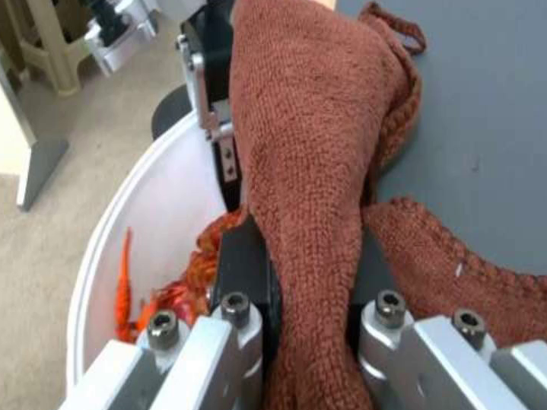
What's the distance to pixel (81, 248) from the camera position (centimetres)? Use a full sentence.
Along the camera's viewing axis, pixel (81, 248) is 105.9 cm out.

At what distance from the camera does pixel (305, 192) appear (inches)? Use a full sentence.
Measured from the camera, pixel (305, 192) is 4.4 in away.

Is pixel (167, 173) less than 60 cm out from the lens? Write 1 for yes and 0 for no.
1

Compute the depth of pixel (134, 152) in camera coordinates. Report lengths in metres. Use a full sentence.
The range from the camera to pixel (134, 152) is 1.304 m.

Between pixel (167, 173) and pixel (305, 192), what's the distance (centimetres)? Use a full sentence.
The vector from pixel (167, 173) to pixel (305, 192) has a length of 20.4 cm.

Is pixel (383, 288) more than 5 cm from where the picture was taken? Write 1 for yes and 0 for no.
1

